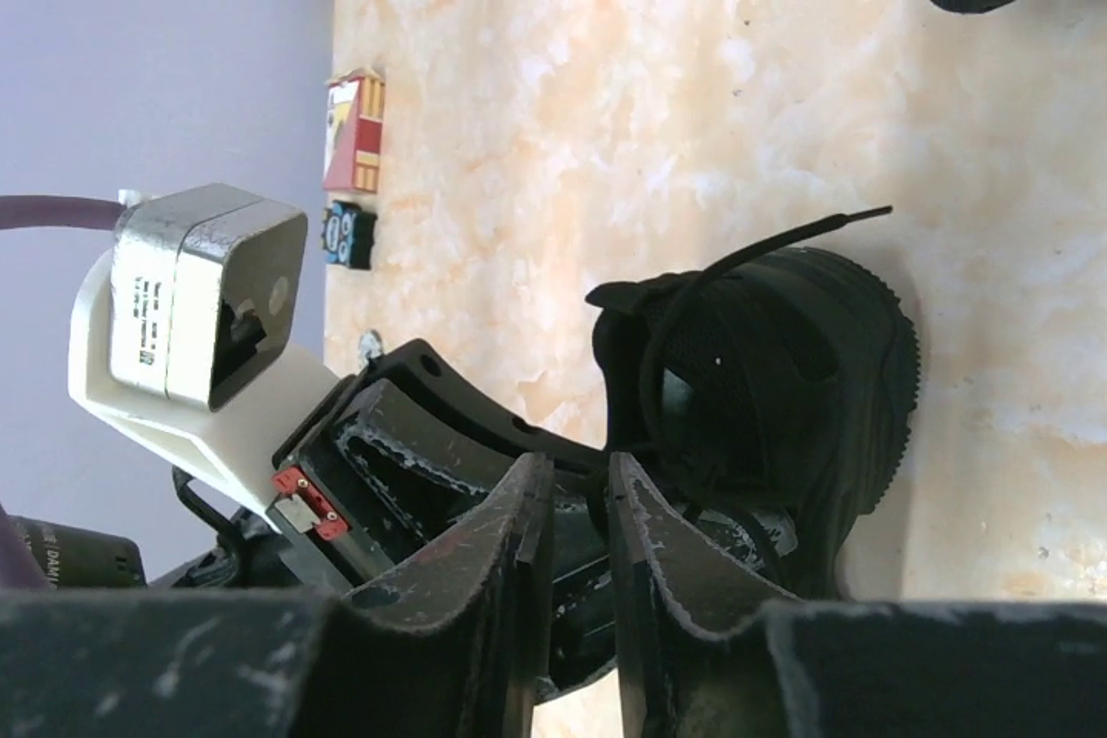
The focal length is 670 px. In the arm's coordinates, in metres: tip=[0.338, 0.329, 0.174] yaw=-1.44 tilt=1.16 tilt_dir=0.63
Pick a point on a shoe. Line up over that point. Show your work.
Shoe: at (755, 349)
Going straight down, the gripper lands at: (879, 447)
Error right in the picture ≈ 0.001 m
Error up in the picture ≈ 0.031 m
Picture right, in the arm's axes = (cos(yaw), sin(yaw)) = (cos(-1.44), sin(-1.44)) = (0.130, -0.991)
Picture up, in the arm's axes = (-sin(yaw), cos(yaw)) = (0.991, 0.130)
Move = error right * picture right + error up * picture up = 0.001 * (0.130, -0.991) + 0.031 * (0.991, 0.130) = (0.031, 0.003) m
New position = tip + move = (0.338, 0.329) + (0.031, 0.003) = (0.369, 0.332) m
Length of the move = sqrt(0.031^2 + 0.003^2) = 0.031 m
Lined up before moving (within 0.02 m)? 0.031 >= 0.02, so no
